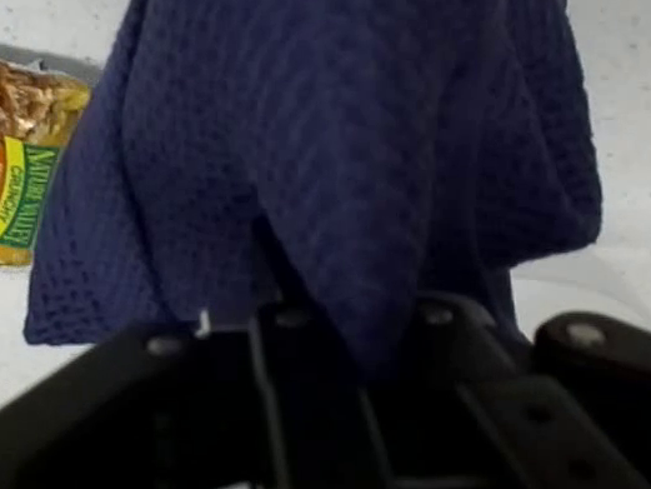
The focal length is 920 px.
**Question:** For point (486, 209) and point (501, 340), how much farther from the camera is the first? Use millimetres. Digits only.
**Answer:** 22

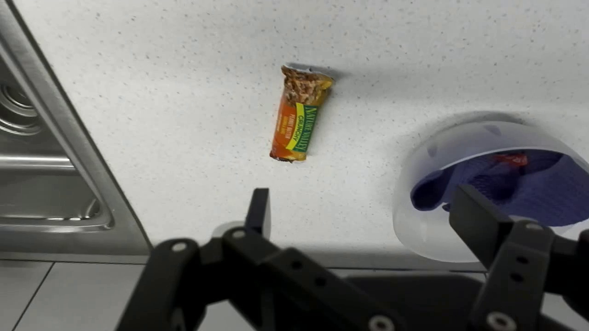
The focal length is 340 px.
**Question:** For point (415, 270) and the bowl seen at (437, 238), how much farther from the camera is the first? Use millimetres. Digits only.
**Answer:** 142

